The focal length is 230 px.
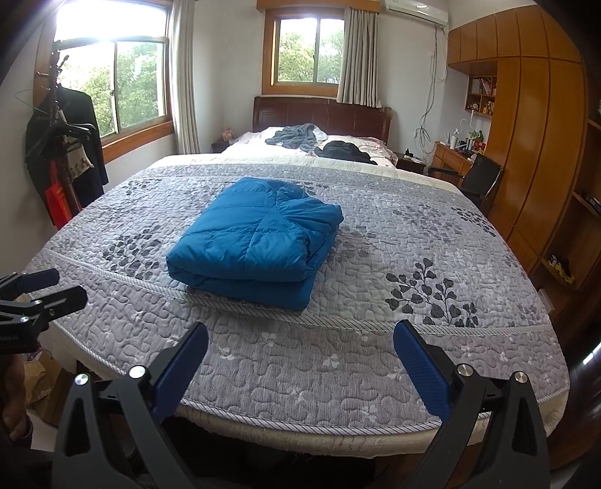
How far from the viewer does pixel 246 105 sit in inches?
111.93

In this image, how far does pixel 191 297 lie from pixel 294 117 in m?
3.185

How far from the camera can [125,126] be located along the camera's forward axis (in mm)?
1401

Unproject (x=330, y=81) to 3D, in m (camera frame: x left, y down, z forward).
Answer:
(-0.402, -2.497, 2.531)

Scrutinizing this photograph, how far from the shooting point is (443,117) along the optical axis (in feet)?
7.940

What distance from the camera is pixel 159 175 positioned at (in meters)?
0.757

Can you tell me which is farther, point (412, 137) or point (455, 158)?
point (412, 137)

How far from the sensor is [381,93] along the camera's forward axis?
7.862 feet

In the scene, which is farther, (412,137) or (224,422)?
(412,137)

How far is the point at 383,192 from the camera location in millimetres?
688

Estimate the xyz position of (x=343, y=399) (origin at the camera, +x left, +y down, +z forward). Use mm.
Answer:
(-48, 163, 228)

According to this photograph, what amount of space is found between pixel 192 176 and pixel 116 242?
1.362 feet

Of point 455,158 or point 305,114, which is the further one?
point 305,114

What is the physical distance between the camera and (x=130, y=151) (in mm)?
1487

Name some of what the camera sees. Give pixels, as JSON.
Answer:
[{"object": "air conditioner", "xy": [417, 10]}]

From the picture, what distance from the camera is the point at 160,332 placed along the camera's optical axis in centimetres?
26.7

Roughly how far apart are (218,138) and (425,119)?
3088 millimetres

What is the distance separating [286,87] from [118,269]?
11.054 feet
